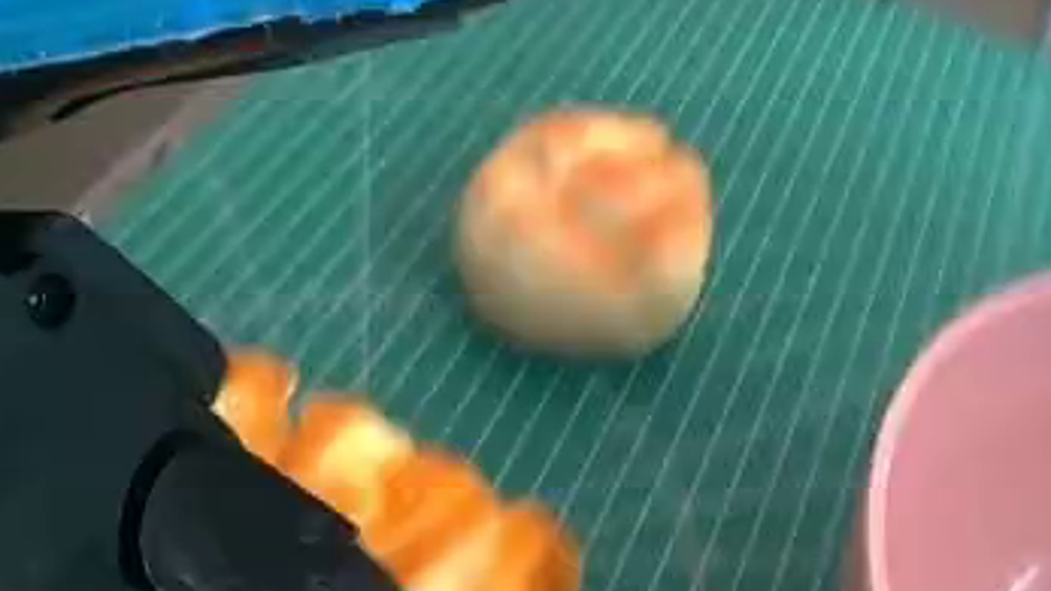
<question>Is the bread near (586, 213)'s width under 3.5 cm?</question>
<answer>Nope.</answer>
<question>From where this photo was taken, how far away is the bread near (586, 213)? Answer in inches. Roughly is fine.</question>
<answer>13 in.</answer>
